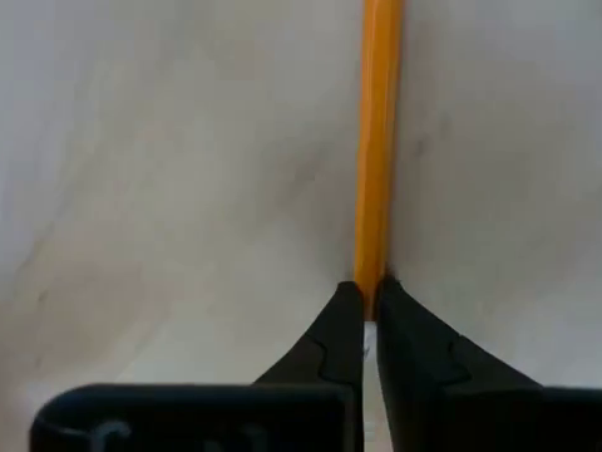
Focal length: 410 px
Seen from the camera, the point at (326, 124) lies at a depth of 9 cm.
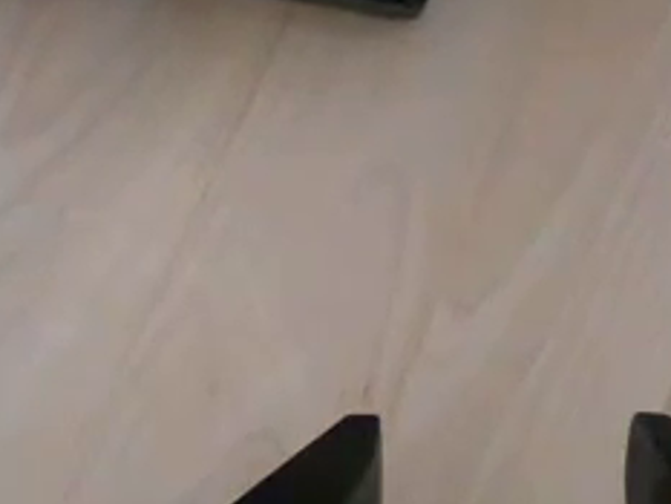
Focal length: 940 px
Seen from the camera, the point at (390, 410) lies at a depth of 17 cm.
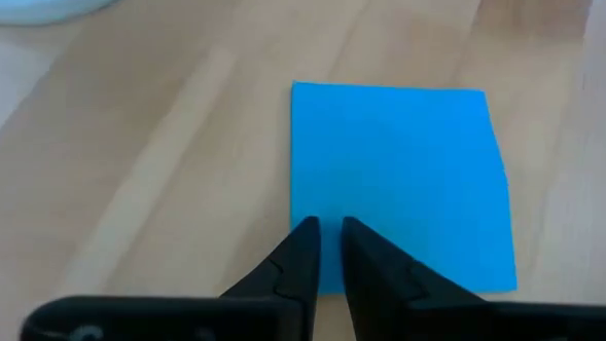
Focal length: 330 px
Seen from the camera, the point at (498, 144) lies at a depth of 12 cm.
